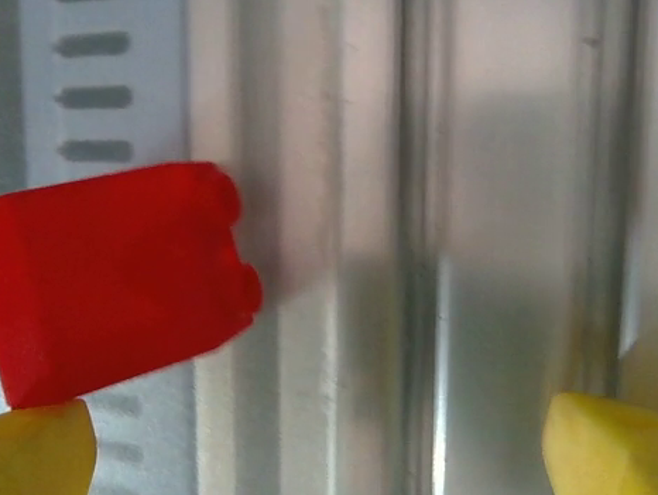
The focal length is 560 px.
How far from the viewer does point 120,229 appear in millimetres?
87

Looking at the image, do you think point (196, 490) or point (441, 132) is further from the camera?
point (196, 490)

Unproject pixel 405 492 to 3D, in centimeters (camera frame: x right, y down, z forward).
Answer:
(1.4, 4.6, 10.6)

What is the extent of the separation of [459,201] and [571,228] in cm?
1.8

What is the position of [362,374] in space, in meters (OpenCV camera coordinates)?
(0.006, 0.023, 0.105)

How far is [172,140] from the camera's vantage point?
108mm

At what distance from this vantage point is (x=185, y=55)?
0.341ft

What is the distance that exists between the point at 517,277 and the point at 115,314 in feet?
0.217

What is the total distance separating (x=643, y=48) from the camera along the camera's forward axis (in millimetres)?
85

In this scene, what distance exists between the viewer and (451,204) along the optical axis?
96 mm

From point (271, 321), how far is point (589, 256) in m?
0.057

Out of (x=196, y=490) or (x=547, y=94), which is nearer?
(x=547, y=94)

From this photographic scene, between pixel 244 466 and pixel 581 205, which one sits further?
pixel 244 466

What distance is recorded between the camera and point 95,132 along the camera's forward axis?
0.372 ft

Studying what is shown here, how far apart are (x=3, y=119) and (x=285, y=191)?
0.227ft

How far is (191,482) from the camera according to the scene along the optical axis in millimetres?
121

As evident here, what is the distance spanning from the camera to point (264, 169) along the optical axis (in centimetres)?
10.3
